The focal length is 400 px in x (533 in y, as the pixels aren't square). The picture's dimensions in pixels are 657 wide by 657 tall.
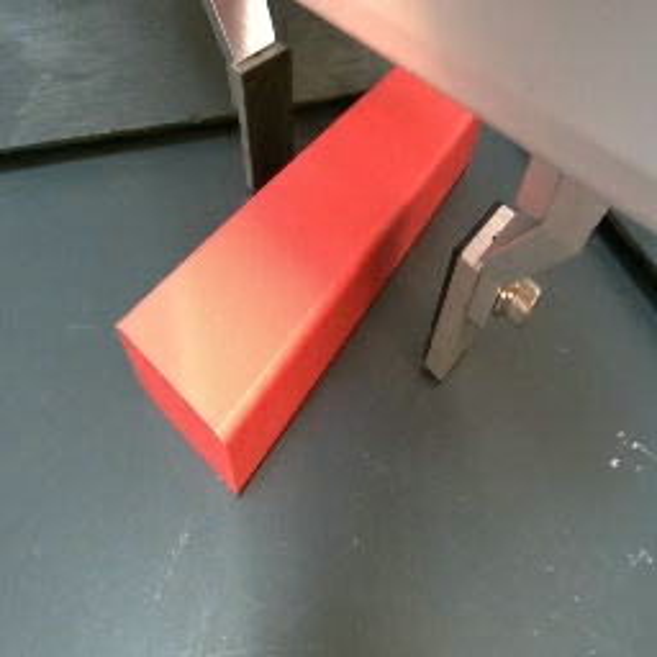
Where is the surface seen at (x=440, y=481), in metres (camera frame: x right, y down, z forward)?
(0.034, 0.032, 0.114)

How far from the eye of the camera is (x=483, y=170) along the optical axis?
18.4 cm

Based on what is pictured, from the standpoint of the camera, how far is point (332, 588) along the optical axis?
0.327 ft

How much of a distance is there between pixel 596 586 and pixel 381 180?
0.349 ft

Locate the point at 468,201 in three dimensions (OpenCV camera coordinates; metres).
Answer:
(0.064, -0.042, 0.174)

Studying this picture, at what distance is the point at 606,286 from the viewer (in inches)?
6.07

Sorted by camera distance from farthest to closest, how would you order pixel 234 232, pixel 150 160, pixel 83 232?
pixel 150 160
pixel 83 232
pixel 234 232

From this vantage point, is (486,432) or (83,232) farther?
(83,232)

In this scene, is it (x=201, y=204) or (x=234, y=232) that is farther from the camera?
(x=201, y=204)

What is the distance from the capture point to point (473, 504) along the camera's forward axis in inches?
4.39

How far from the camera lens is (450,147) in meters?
0.149

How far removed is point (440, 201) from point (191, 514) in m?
0.129

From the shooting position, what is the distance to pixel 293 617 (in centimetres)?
9.6

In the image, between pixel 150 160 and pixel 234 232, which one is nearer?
pixel 234 232

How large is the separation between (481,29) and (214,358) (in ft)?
0.244

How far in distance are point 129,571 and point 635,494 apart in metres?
0.140

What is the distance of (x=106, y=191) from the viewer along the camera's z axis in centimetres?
16.4

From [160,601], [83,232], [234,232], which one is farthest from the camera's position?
[83,232]

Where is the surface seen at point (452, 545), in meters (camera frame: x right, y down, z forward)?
(0.035, 0.043, 0.106)

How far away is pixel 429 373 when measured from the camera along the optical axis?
13.1 centimetres

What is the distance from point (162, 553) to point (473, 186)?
0.161 m

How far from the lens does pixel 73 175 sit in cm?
16.7
